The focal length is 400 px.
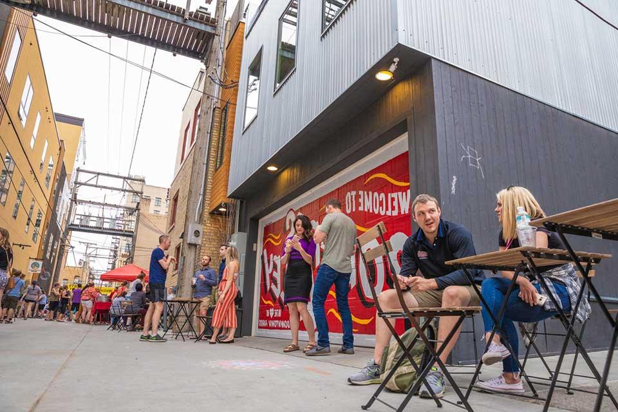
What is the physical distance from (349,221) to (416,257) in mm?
1966

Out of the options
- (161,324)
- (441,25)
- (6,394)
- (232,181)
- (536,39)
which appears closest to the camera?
(6,394)

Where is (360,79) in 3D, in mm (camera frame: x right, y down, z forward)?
(674, -1667, 5297)

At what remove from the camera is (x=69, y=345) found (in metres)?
5.52

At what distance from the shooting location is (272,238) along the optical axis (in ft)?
31.6

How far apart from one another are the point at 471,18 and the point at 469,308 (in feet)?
14.9

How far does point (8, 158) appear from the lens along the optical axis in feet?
56.0

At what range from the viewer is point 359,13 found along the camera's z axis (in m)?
5.62

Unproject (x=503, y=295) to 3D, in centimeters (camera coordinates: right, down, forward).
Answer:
(120, 55, 248)

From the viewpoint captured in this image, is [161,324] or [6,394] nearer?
[6,394]

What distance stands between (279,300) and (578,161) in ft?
20.3

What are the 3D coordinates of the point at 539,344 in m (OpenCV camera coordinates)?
(2.48, 1.50, 4.34)

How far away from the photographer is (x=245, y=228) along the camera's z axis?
10492mm

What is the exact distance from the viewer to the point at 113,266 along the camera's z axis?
60031 mm

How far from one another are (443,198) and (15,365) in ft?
13.9

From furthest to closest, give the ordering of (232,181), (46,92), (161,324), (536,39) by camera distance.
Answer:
(46,92)
(161,324)
(232,181)
(536,39)

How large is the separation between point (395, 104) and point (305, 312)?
9.85 feet

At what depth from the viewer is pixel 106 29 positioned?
464 inches

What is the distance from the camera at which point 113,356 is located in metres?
4.29

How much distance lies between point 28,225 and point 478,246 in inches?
1034

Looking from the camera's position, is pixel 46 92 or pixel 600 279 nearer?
pixel 600 279

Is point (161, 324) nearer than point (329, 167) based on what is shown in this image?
No

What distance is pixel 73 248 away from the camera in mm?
47750
